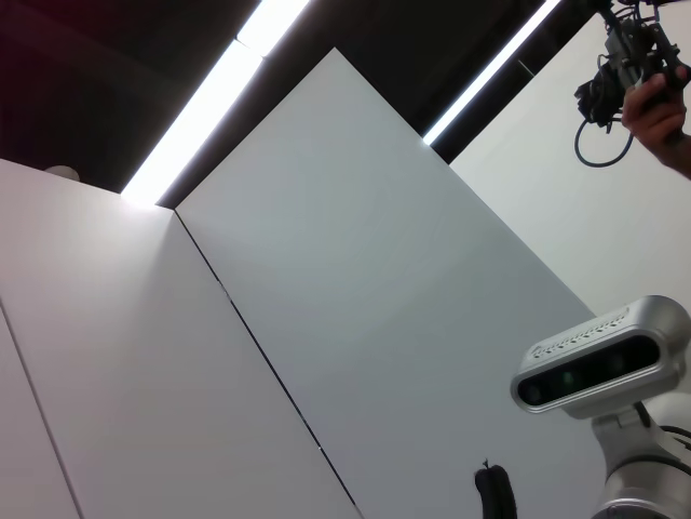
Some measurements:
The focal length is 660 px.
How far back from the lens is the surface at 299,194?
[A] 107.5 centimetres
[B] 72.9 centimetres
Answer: [A]
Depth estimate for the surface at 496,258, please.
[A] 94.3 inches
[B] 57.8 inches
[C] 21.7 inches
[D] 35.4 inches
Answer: [D]
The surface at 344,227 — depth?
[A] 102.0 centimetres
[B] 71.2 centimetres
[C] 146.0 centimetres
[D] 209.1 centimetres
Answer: [A]
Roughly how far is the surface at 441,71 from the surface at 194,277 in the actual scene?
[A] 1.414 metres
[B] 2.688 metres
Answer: [B]
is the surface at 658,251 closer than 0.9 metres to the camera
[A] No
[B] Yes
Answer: [A]
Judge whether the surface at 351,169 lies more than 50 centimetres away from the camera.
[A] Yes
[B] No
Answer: [A]
